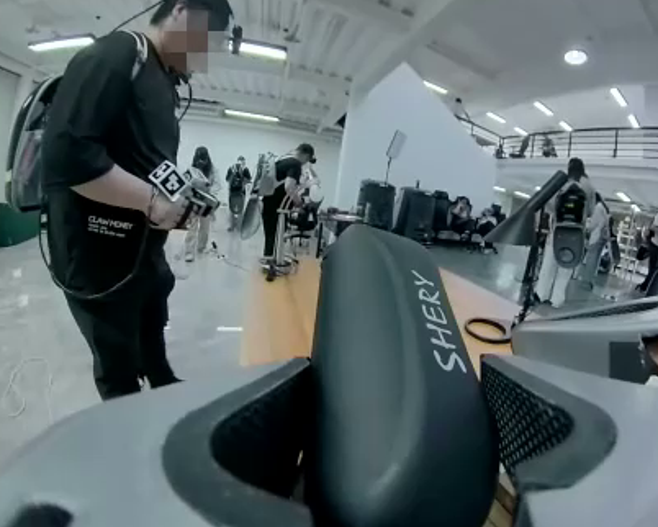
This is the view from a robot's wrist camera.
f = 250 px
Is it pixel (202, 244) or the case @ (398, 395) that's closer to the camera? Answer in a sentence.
Of pixel (202, 244) and the case @ (398, 395), the shallower in depth is the case @ (398, 395).
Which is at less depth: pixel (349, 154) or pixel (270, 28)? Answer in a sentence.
Of pixel (349, 154) and pixel (270, 28), the one in front from the camera's view is pixel (270, 28).
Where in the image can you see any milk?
I'd need a view that shows the milk, and this one doesn't.
